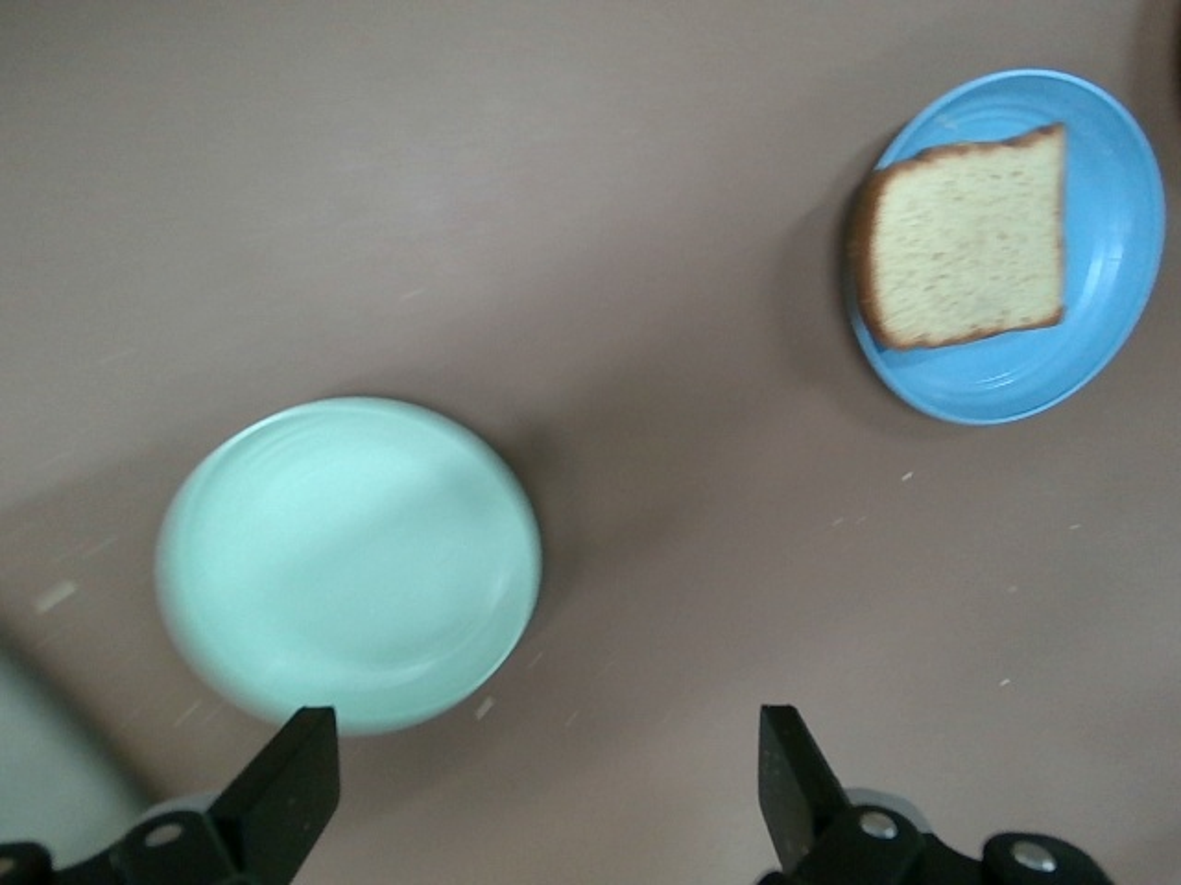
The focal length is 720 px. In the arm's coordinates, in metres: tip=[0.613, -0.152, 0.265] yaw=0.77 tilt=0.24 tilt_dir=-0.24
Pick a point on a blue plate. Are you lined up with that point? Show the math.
Blue plate: at (999, 378)
Going straight down, the gripper lands at: (518, 428)
Offset right in the picture ≈ 0.302 m
Offset up in the picture ≈ 0.017 m
Picture right, in the arm's axes = (cos(yaw), sin(yaw)) = (cos(0.77), sin(0.77)) = (0.718, 0.696)
Picture up, in the arm's axes = (-sin(yaw), cos(yaw)) = (-0.696, 0.718)
Move = offset right × picture right + offset up × picture up = 0.302 × (0.718, 0.696) + 0.017 × (-0.696, 0.718) = (0.205, 0.222) m
Goal = tip + move = (0.613, -0.152) + (0.205, 0.222) = (0.818, 0.070) m
Distance to move = √(0.205² + 0.222²) = 0.302 m
Lined up (within 0.02 m)? 0.302 ≥ 0.02, so no
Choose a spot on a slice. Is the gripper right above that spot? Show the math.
Slice: at (956, 253)
Going straight down, the gripper lands at: (518, 428)
Offset right in the picture ≈ 0.245 m
Offset up in the picture ≈ 0.095 m
Picture right, in the arm's axes = (cos(yaw), sin(yaw)) = (cos(0.77), sin(0.77)) = (0.718, 0.696)
Picture up, in the arm's axes = (-sin(yaw), cos(yaw)) = (-0.696, 0.718)
Move = offset right × picture right + offset up × picture up = 0.245 × (0.718, 0.696) + 0.095 × (-0.696, 0.718) = (0.110, 0.239) m
Goal = tip + move = (0.613, -0.152) + (0.110, 0.239) = (0.723, 0.087) m
Distance to move = √(0.110² + 0.239²) = 0.263 m
Lined up (within 0.02 m)? 0.263 ≥ 0.02, so no
